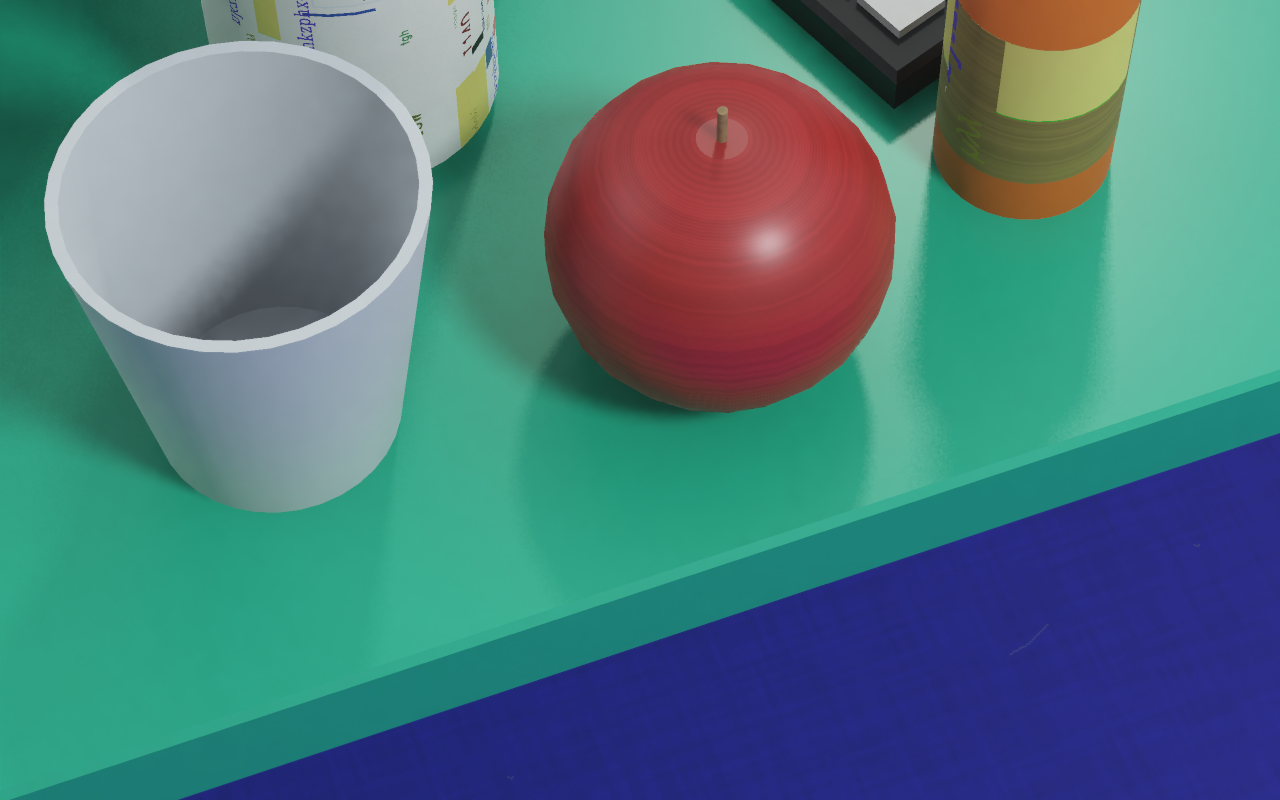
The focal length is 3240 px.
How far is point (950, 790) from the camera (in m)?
1.44
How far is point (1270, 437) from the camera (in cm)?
153.6
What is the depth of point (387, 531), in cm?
76.4
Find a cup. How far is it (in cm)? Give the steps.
Pixel: (250, 248)
Opposite edges: (161, 59), (384, 456)
Size in pixels = sqrt((384 - 161)^2 + (456 - 59)^2) = 455 px
True size ≈ 10.9 cm
Distance = focal length * true size / size in pixels = 3240 * 10.9 / 455 = 77.6 cm
